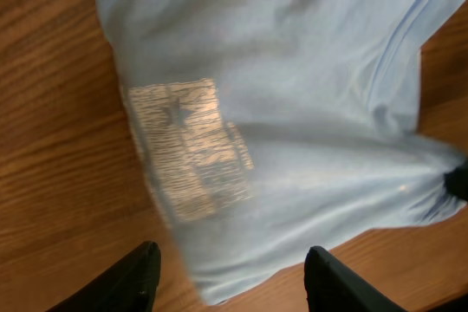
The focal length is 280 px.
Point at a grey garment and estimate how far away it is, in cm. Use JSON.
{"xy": [269, 82], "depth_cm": 20.0}
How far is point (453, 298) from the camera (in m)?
0.362
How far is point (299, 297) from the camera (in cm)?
30.9
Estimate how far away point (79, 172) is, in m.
0.213
